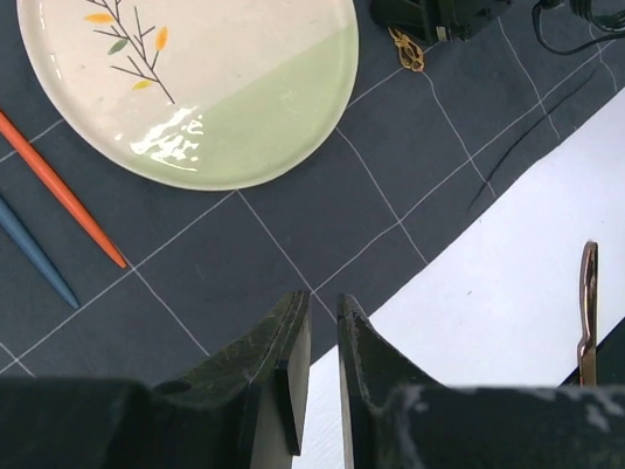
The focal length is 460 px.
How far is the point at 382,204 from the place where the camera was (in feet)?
1.172

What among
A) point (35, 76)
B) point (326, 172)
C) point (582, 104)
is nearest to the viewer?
point (35, 76)

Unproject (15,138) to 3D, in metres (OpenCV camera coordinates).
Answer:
(-0.176, -0.057, 0.281)

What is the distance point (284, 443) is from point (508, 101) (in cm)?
37.7

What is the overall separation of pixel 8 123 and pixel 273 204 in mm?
167

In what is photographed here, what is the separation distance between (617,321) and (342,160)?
336 mm

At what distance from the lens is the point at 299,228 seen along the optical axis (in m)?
0.339

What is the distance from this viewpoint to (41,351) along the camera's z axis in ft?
0.955

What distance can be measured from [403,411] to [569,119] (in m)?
0.458

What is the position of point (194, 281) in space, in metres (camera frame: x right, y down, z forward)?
(-0.081, 0.032, 0.319)

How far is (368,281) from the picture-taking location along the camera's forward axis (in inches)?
14.12

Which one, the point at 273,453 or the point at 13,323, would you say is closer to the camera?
the point at 273,453

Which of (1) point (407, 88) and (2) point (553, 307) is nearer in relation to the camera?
(1) point (407, 88)

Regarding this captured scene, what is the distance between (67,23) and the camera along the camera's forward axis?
0.933ft

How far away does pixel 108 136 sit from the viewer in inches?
11.57

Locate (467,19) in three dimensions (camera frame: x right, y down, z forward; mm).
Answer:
(93, -128, 271)

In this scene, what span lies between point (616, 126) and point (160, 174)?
418mm

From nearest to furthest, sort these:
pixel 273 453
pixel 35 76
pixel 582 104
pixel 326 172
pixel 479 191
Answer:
pixel 273 453 → pixel 35 76 → pixel 326 172 → pixel 479 191 → pixel 582 104

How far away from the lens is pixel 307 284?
1.128ft

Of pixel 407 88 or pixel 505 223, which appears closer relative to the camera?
pixel 407 88

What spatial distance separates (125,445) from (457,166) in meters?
0.375

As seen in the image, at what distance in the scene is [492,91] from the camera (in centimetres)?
38.2

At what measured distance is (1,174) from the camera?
28.2 centimetres
